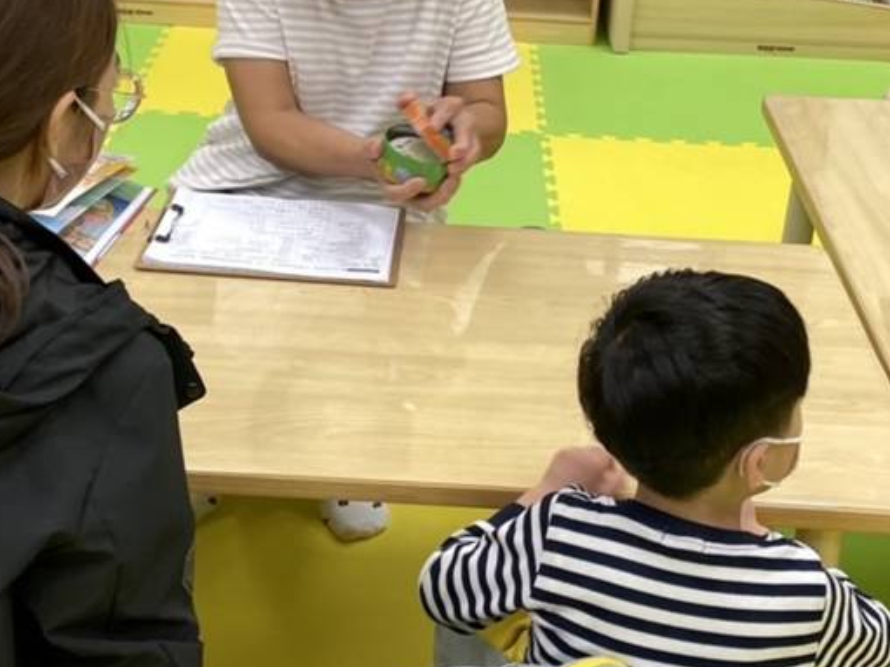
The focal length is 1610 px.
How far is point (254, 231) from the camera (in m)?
2.277
